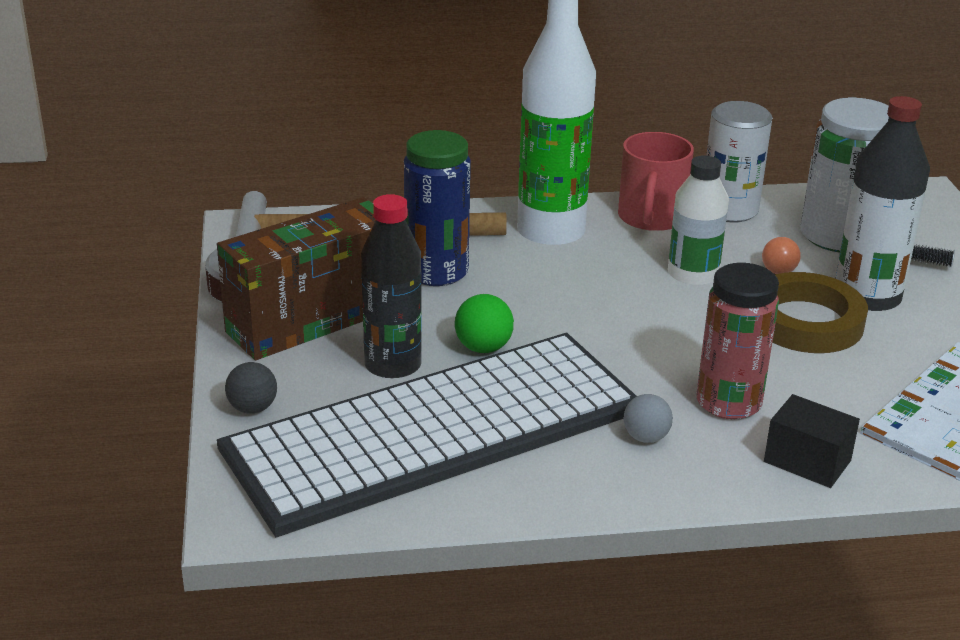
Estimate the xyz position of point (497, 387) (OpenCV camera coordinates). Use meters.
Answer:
(0.016, 0.061, 1.275)

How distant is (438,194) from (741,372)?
13.95 inches

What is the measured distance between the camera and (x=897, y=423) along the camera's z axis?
4.115ft

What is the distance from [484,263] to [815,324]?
0.35m

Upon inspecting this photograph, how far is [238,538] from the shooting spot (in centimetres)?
112.4

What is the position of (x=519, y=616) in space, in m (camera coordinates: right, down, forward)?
(0.056, 0.421, 1.997)

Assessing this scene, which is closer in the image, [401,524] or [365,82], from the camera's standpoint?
[401,524]

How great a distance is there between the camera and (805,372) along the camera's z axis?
133.4 cm

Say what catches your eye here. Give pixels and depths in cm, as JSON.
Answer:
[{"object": "ball", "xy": [484, 323], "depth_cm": 131.4}, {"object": "jar", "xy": [737, 340], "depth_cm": 121.7}]

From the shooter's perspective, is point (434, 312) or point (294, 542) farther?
point (434, 312)

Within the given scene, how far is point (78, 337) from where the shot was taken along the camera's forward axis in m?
2.57

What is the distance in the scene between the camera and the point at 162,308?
2657mm

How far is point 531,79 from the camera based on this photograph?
1440 millimetres

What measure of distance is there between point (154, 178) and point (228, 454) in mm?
2019

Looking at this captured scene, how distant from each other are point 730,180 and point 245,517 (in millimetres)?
692

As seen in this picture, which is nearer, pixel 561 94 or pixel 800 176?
pixel 561 94

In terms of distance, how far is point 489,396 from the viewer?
49.91 inches

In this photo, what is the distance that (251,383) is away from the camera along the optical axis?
123.5cm
